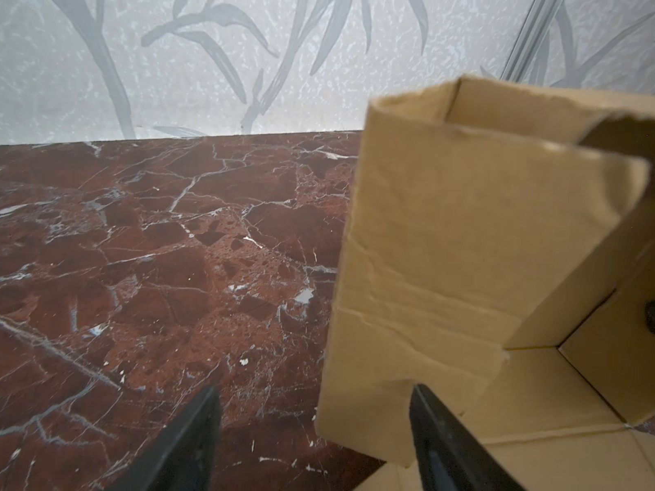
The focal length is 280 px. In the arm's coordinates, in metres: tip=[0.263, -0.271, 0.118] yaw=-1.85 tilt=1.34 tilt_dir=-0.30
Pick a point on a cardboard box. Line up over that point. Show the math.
Cardboard box: at (525, 193)
Where the gripper would land: (295, 482)
Error right in the picture: about 0.037 m
Error up in the picture: about 0.010 m
Picture right, in the arm's axes = (cos(yaw), sin(yaw)) = (cos(-1.85), sin(-1.85)) = (-0.276, -0.961)
Picture up, in the arm's axes = (-sin(yaw), cos(yaw)) = (0.961, -0.276)
Move = error right * picture right + error up * picture up = 0.037 * (-0.276, -0.961) + 0.010 * (0.961, -0.276) = (-0.001, -0.038) m
Goal = tip + move = (0.263, -0.271) + (-0.001, -0.038) = (0.262, -0.309) m
Distance to move = sqrt((-0.001)^2 + (-0.038)^2) = 0.038 m
Lined up already (within 0.02 m)? 0.038 >= 0.02, so no
